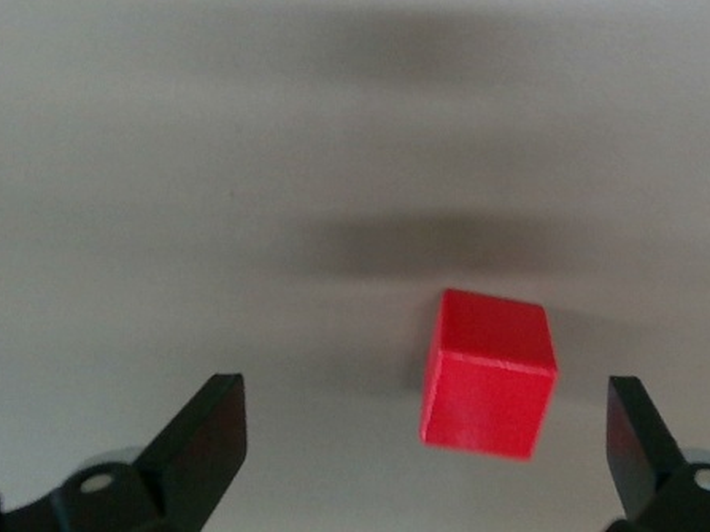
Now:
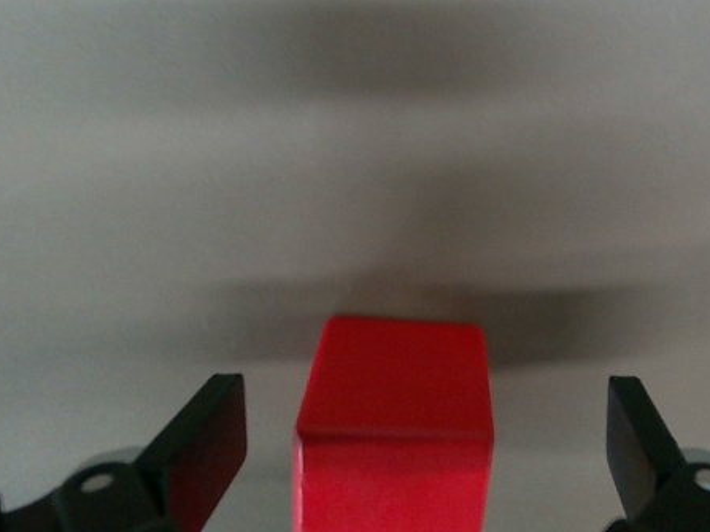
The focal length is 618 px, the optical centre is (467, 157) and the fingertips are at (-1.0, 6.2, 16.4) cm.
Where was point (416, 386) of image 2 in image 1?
[504, 333]
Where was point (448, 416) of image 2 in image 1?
[525, 355]
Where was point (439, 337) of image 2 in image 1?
[515, 304]
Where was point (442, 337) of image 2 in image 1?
[517, 304]
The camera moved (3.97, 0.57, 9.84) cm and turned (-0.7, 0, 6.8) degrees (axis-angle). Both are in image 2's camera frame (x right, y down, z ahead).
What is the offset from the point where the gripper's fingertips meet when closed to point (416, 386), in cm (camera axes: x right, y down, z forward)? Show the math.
In image 1: (504, 333)
Lens distortion: small
Corrected for the turn = (504, 333) rotated by (0.7, 0, -6.8) degrees = (524, 319)
Parallax in x = 524 - 416 = 108 px
Pixels from centre = 524 - 467 = 57 px
Depth = (focal length * move right - pixels from centre * move ahead) / parallax = (618 * 3.97 - 57 * 9.84) / 108 = (2453.46 - 560.88) / 108 = 1892.58 / 108 = 17.5 cm
Right of the camera = (x - centre x) * depth / focal length = (416 - 467) * 17.5 / 618 = -1.4 cm
Down from the camera = (y - centre y) * depth / focal length = (386 - 157) * 17.5 / 618 = 6.5 cm
Offset = (right, down, depth) - fingertips = (-1.4, 6.5, 17.5) - (-1.0, 6.2, 16.4) = (-0.4, 0.3, 1.1) cm
Between the fingers? maybe
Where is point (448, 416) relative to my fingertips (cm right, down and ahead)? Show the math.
In image 1: (525, 355)
Lens distortion: small
Corrected for the turn = (525, 355) rotated by (0.7, 0, -6.8) degrees = (547, 339)
Parallax in x = 547 - 448 = 99 px
Pixels from centre = 547 - 467 = 80 px
Depth = (focal length * move right - pixels from centre * move ahead) / parallax = (618 * 3.97 - 80 * 9.84) / 99 = (2453.46 - 787.2) / 99 = 1666.26 / 99 = 16.8 cm
Right of the camera = (x - centre x) * depth / focal length = (448 - 467) * 16.8 / 618 = -0.5 cm
Down from the camera = (y - centre y) * depth / focal length = (416 - 157) * 16.8 / 618 = 7.0 cm
Offset = (right, down, depth) - fingertips = (-0.5, 7.0, 16.8) - (-1.0, 6.2, 16.4) = (0.5, 0.8, 0.4) cm
Between the fingers? yes
